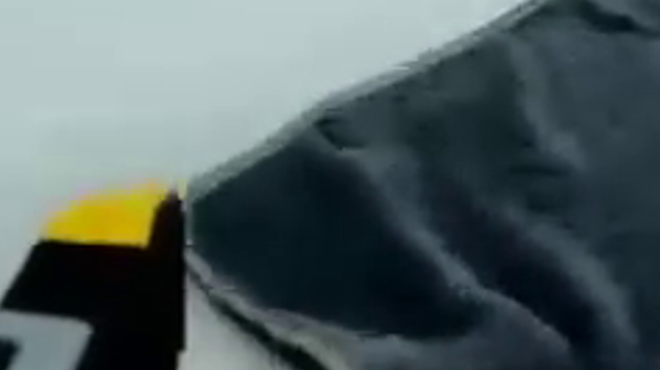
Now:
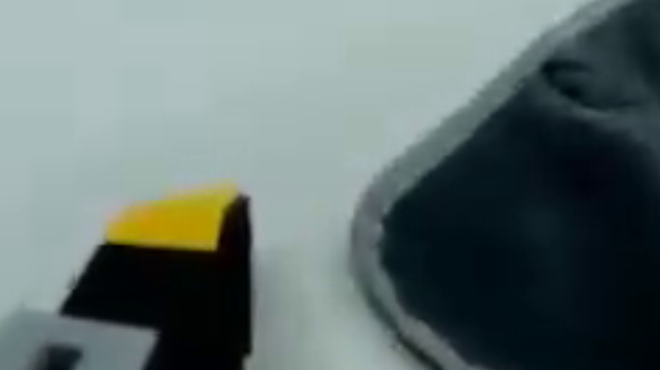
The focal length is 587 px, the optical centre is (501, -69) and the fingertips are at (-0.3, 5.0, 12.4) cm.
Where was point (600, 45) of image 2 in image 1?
[368, 107]
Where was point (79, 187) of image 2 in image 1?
[20, 190]
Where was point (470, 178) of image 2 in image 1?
[254, 186]
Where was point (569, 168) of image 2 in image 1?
[322, 188]
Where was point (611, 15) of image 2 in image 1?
[385, 87]
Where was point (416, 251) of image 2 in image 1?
[213, 227]
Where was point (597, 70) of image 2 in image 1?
[359, 125]
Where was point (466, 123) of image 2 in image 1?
[259, 153]
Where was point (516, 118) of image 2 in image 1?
[292, 152]
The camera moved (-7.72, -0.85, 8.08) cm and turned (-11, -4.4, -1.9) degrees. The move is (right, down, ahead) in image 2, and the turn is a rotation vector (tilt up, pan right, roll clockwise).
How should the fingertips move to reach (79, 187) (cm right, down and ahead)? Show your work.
Match in image 1: (20, 190)
Lens distortion: too large to triangulate
Depth: about 13.2 cm
Right of the camera: about -12.9 cm
Down from the camera: about 7.9 cm
Offset = (right, down, depth) - fingertips = (-12.9, 7.9, 13.2) - (-0.3, 5.0, 12.4) = (-12.6, 2.9, 0.8) cm
Is that point where the fingertips would close? no
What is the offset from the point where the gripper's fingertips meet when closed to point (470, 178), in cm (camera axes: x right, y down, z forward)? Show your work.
Match in image 1: (254, 186)
Lens distortion: too large to triangulate
Depth: about 14.9 cm
Right of the camera: about -0.8 cm
Down from the camera: about 6.7 cm
Offset = (right, down, depth) - fingertips = (-0.8, 6.7, 14.9) - (-0.3, 5.0, 12.4) = (-0.5, 1.7, 2.5) cm
Is that point where the fingertips would close? no
